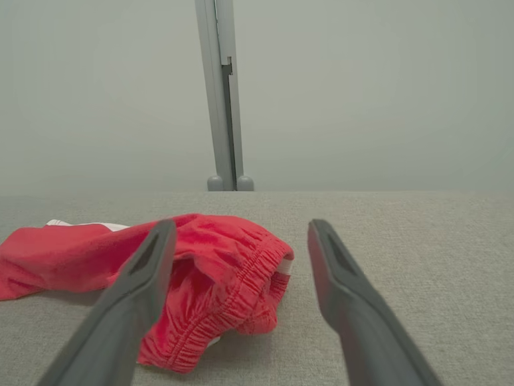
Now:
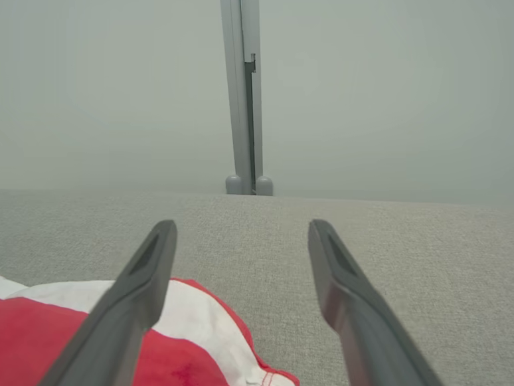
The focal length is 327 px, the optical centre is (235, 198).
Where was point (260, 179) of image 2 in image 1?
[241, 179]
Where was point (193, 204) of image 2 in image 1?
[178, 200]
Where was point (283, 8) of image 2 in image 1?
[256, 12]
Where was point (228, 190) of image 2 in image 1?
[210, 188]
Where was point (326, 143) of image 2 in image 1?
[303, 140]
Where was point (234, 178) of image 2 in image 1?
[215, 178]
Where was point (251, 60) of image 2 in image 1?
[227, 62]
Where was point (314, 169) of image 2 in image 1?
[292, 166]
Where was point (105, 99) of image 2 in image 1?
[84, 104]
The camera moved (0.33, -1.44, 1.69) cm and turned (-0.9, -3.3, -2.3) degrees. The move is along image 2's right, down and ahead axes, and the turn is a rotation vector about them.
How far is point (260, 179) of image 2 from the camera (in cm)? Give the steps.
Match in image 1: (241, 179)
Lens distortion: small
With the camera's turn undone = (241, 179) rotated by (0.9, 3.3, 2.3) degrees = (261, 174)
Disparity in y = 174 − 179 = -5 px, too small to triangulate
Depth by eye ≈ 76.7 cm
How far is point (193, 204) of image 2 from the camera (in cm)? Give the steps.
Match in image 1: (178, 200)
Lens distortion: small
With the camera's turn undone = (178, 200) rotated by (0.9, 3.3, 2.3) degrees = (197, 193)
Disparity in y = 193 − 204 = -11 px
Pixels from centre = 193 − 198 = -5 px
Depth = (focal length × move down − pixels from centre × move ahead) ÷ disparity = (327 × (-1.44) − (-5) × 1.69) ÷ (-11) = (-470.88 − (-8.45)) ÷ (-11) = -462.43 ÷ (-11) = 42.0 cm
